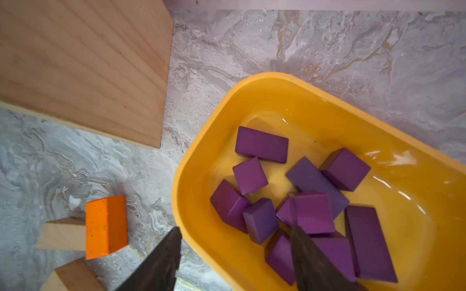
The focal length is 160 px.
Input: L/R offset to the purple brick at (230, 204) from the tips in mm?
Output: Left by 3 mm
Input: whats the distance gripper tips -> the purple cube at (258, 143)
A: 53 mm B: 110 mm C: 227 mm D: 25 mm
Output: B
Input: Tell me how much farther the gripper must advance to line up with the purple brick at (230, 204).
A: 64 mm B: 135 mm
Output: A
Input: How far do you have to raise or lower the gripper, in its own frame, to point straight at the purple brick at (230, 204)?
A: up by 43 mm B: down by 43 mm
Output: B
